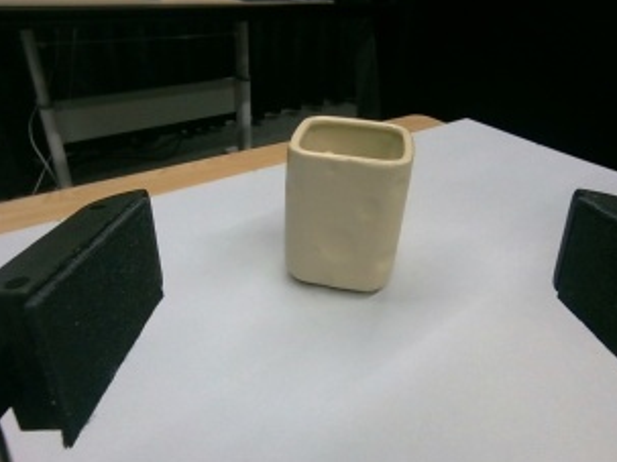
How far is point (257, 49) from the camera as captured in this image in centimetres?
238.5

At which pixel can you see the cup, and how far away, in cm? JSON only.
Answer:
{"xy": [349, 200], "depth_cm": 28.6}

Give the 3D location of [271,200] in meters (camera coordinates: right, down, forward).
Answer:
(-0.037, -0.031, 0.453)

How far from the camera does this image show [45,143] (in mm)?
1714

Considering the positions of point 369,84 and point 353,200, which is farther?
point 369,84

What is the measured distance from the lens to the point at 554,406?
0.249m

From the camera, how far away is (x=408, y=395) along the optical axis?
256mm

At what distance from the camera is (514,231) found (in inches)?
16.41

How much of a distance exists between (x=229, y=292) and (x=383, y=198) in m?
0.135

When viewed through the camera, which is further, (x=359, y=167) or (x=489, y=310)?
(x=489, y=310)

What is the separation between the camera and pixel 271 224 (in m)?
0.412

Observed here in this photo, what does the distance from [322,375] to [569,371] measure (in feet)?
0.512

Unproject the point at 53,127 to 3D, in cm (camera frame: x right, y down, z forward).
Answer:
(-86.1, -35.2, 152.5)

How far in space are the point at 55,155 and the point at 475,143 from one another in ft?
4.815

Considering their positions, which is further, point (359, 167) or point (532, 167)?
point (532, 167)

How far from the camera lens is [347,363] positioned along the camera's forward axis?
10.85 inches

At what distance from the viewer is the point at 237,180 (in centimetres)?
48.9

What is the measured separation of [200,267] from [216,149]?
1.964 metres
